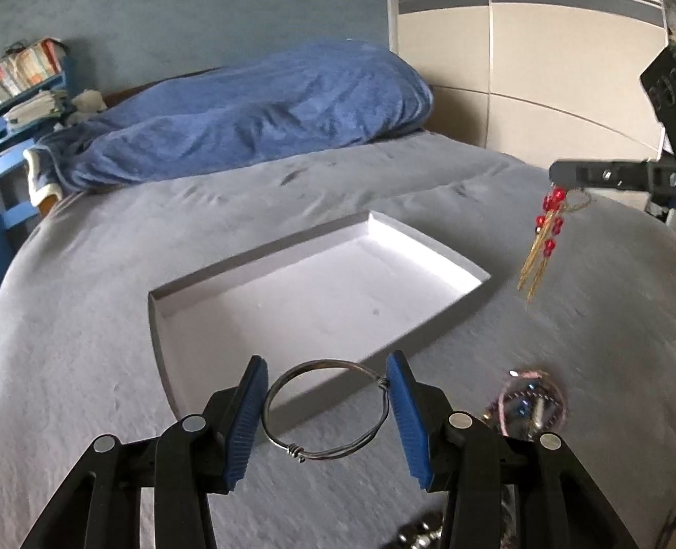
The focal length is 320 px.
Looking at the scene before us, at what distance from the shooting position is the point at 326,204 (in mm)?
533

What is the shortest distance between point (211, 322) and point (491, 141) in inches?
63.11

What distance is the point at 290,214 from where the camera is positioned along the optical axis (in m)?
0.51

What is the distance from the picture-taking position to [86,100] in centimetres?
97.1

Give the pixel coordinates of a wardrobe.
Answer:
(533, 48)

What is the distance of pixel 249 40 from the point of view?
1.32 metres

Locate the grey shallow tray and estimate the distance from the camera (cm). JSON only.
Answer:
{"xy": [318, 295], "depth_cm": 32.7}

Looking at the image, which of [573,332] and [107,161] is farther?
[107,161]

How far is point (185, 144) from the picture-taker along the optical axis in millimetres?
809

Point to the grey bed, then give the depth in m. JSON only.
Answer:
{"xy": [71, 356], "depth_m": 0.247}

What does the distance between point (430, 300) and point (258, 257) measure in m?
0.19

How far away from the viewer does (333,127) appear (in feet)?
3.08

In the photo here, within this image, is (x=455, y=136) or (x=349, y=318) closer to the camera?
(x=349, y=318)

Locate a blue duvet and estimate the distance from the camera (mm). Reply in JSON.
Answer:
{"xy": [236, 115], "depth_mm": 851}

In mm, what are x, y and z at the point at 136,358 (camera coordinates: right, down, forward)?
(-196, 81, 254)

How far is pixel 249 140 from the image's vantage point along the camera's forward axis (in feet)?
2.86

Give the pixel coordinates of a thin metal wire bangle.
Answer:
[325, 409]

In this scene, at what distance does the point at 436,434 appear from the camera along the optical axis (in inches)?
2.87

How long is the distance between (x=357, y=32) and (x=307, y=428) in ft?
6.99

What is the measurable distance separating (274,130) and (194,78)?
0.47 m

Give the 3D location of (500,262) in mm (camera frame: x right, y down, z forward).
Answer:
(208, -17, 367)

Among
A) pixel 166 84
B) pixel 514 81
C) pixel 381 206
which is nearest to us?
pixel 381 206
